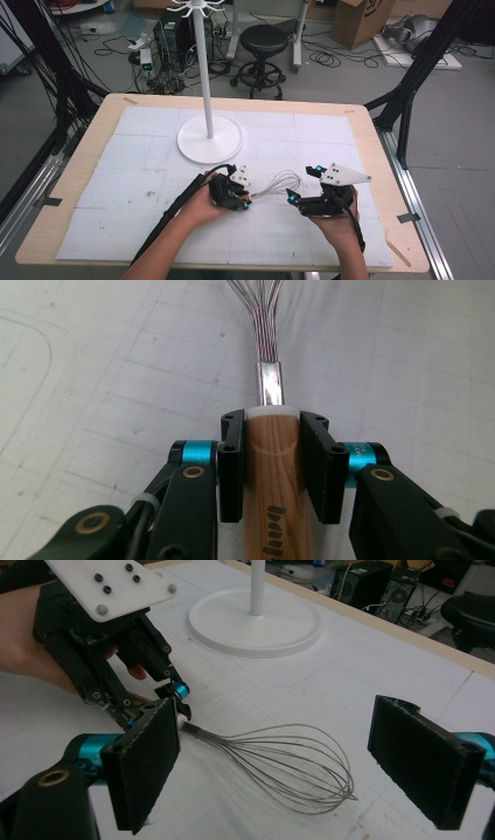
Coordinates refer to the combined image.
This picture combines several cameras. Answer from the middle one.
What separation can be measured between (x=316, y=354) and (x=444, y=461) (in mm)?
75

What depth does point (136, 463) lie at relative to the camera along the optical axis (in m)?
0.111

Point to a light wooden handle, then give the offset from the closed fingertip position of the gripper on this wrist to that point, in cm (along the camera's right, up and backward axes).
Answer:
[272,485], offset (-0.2, -1.2, 3.5)

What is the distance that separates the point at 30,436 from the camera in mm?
115

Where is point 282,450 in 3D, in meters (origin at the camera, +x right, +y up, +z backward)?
(0.011, -0.009, -0.081)

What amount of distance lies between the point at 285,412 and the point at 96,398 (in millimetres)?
93

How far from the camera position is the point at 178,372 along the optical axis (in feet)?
0.411

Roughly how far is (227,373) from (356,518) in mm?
85

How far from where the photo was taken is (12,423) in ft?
0.386

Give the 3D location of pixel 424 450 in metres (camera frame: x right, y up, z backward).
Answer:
(0.078, -0.014, -0.111)

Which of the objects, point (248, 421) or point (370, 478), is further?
point (248, 421)

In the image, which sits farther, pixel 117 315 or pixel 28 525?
pixel 117 315

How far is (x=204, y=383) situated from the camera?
12.3 centimetres

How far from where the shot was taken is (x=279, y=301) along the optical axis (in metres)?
0.140

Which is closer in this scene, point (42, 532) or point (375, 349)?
point (42, 532)

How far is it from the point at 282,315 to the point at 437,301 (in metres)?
0.086

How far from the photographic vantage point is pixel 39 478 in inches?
4.29

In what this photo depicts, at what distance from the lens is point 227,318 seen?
136 mm
